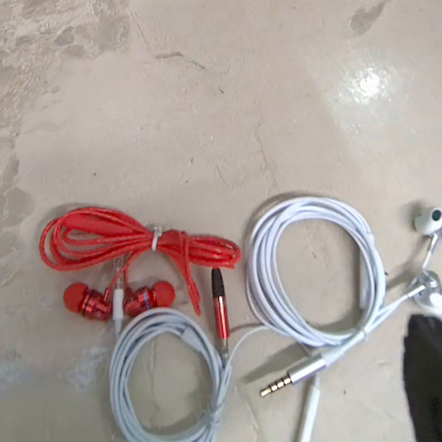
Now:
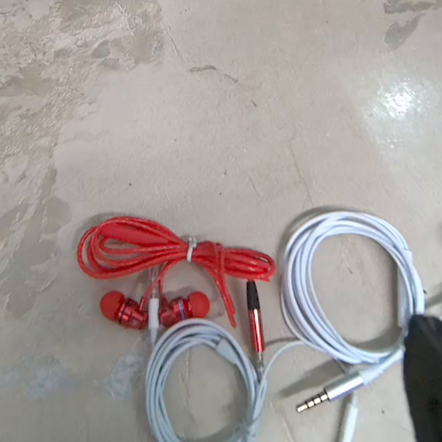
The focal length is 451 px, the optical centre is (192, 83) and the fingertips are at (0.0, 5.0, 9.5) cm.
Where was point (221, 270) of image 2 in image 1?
[185, 258]
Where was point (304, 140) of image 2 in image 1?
[270, 126]
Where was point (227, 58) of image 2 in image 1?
[194, 45]
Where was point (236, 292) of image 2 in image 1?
[201, 279]
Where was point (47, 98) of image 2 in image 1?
[8, 87]
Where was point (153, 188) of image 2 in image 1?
[118, 177]
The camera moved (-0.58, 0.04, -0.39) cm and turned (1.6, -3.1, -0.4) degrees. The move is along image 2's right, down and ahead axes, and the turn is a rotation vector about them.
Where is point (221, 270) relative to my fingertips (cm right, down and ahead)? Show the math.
Match in image 1: (185, 258)
Lens distortion: small
Corrected for the turn = (185, 258) rotated by (-1.6, 3.1, 0.4) degrees = (208, 273)
Parallax in x = 208 - 221 = -13 px
Pixels from centre = 208 - 192 = 16 px
Depth = (focal length * move right - pixels from centre * move ahead) / parallax = (451 * (-0.58) - 16 * (-0.39)) / (-13) = (-261.58 - (-6.24)) / (-13) = -255.34 / (-13) = 19.6 cm
Right of the camera: about 1.3 cm
Down from the camera: about 7.7 cm
From the fingertips = (right, down, depth) - fingertips = (1.3, 7.7, 19.6) - (0.0, 5.0, 9.5) = (1.3, 2.7, 10.1) cm
Between the fingers? no
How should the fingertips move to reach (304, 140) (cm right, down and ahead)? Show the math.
Match in image 1: (270, 126)
Lens distortion: small
Corrected for the turn = (270, 126) rotated by (-1.6, 3.1, 0.4) degrees = (295, 140)
Parallax in x = 295 - 304 = -9 px, too small to triangulate
Depth: about 26.0 cm
Right of the camera: about 6.5 cm
Down from the camera: about 3.1 cm
From the fingertips = (right, down, depth) - fingertips = (6.5, 3.1, 26.0) - (0.0, 5.0, 9.5) = (6.5, -1.9, 16.5) cm
Between the fingers? no
